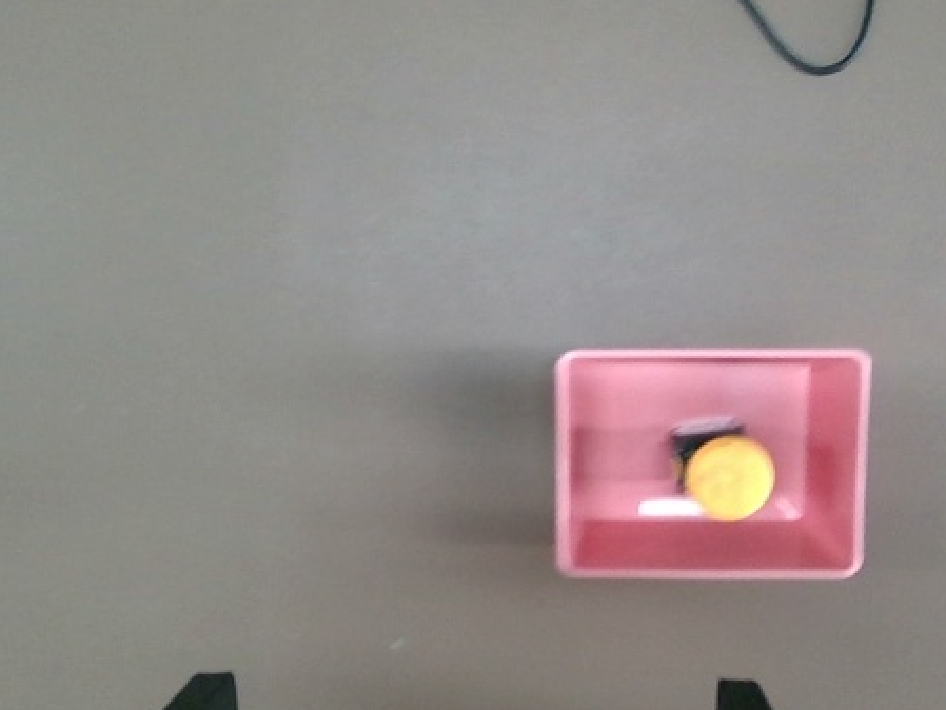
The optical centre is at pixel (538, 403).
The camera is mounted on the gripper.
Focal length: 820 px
The camera defines the axes x right, y down, z forward. What's the position of the yellow button relative to it in centimetres?

(8.6, 3.2, 37.0)

